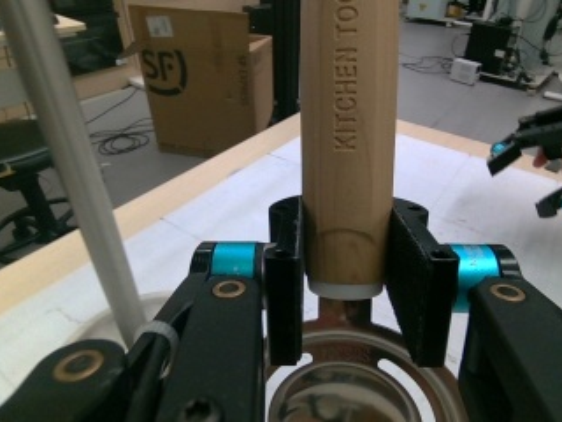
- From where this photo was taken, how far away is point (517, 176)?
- ~53.9 centimeters
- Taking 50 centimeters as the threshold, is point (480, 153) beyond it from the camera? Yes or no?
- yes
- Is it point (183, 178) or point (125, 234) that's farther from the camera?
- point (183, 178)
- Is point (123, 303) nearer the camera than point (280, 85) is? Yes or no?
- yes
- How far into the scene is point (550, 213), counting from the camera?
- ~33.8 centimeters
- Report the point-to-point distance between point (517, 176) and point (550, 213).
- ~23.0 centimeters
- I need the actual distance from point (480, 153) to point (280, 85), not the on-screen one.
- ~105.2 centimeters
